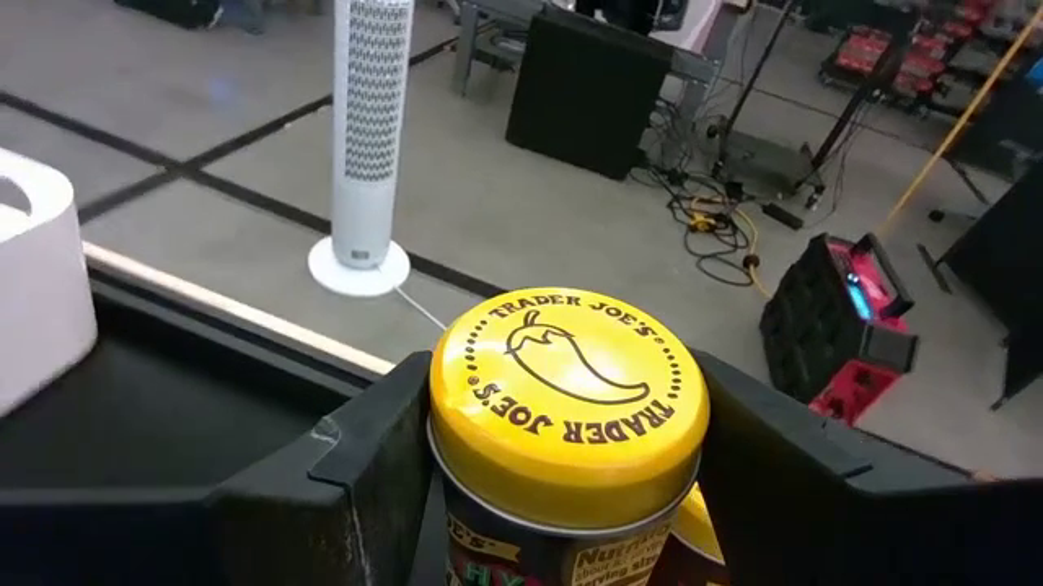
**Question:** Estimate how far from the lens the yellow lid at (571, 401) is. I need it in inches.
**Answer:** 3.2

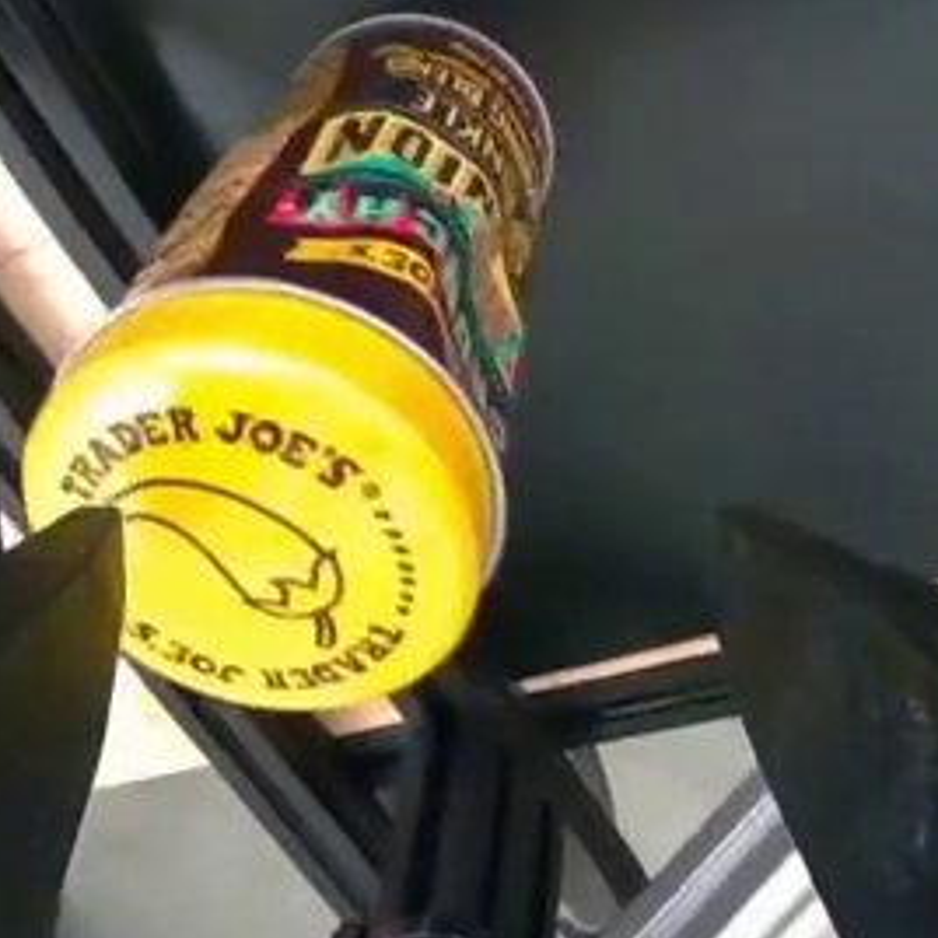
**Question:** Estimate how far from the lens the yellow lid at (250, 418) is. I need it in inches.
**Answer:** 4.2

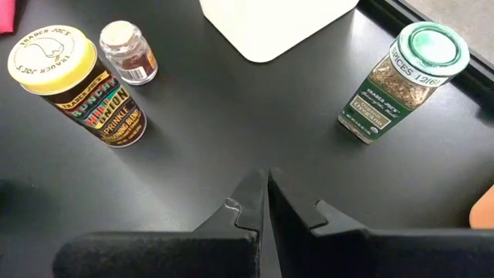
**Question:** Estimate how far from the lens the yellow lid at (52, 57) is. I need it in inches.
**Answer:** 6.0

